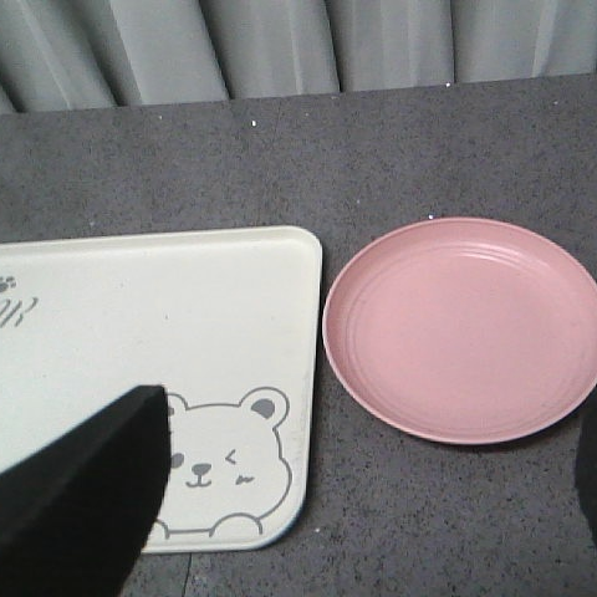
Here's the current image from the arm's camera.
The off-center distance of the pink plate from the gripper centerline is sixty-eight millimetres right.
